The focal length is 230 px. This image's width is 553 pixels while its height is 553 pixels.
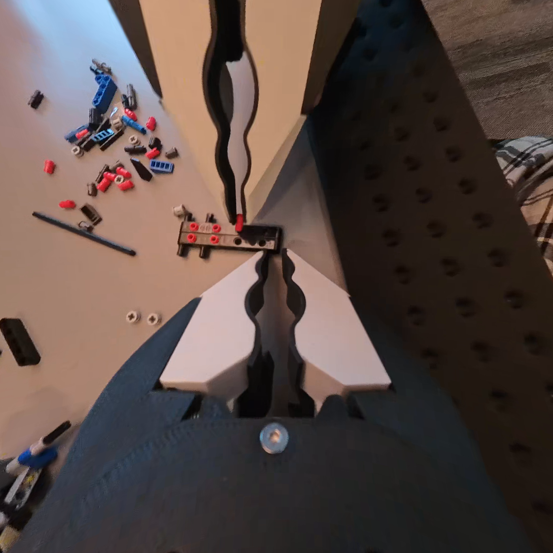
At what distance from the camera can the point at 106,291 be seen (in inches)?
6.50

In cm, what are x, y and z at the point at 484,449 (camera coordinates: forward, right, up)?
(10.4, 9.3, -7.7)

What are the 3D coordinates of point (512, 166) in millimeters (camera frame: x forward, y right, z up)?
(244, 248, 116)

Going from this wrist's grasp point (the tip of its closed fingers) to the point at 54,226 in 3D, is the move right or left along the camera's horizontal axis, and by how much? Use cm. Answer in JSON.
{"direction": "left", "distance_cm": 17.4}

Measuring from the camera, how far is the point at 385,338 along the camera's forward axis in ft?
0.251

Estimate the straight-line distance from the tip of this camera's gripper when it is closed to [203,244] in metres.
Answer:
0.050

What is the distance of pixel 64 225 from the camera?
17.6 centimetres

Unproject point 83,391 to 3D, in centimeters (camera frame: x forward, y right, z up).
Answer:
(15.1, -12.5, -7.5)

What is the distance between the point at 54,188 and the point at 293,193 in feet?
0.642

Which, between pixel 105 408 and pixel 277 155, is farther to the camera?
pixel 277 155

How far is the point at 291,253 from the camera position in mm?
126

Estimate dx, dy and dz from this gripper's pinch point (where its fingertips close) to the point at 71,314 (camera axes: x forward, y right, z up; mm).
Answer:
(12, -145, -42)

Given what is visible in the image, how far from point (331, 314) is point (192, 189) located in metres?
0.146

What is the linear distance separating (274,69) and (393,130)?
9.3cm

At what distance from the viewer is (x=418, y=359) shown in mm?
116

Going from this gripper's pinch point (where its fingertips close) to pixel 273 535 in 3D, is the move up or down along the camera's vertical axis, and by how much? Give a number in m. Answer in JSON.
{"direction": "down", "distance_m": 0.057}

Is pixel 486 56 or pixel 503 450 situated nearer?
pixel 503 450

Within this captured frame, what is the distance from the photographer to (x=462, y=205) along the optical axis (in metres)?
0.129

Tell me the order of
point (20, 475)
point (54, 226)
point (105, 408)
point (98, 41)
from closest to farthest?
point (105, 408) < point (20, 475) < point (54, 226) < point (98, 41)

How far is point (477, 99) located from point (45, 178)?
1427mm

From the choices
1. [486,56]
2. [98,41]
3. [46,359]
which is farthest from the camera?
[486,56]

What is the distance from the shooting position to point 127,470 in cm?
4.5

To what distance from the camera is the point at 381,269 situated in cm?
12.8

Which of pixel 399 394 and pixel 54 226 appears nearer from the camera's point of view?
pixel 399 394

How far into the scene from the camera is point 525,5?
3.339ft

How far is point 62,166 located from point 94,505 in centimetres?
25.0

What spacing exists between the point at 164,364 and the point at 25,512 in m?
0.141
